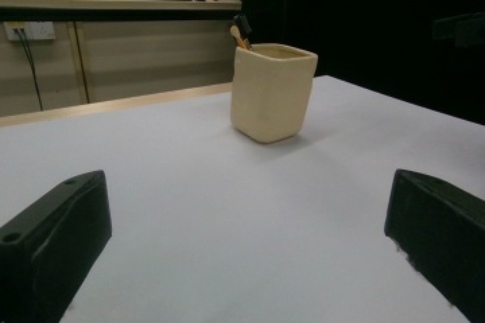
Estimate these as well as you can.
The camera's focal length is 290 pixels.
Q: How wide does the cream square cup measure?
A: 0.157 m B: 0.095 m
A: B
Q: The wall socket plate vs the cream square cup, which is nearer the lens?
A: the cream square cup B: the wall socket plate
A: A
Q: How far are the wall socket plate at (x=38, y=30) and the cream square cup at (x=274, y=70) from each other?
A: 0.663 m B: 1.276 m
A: B
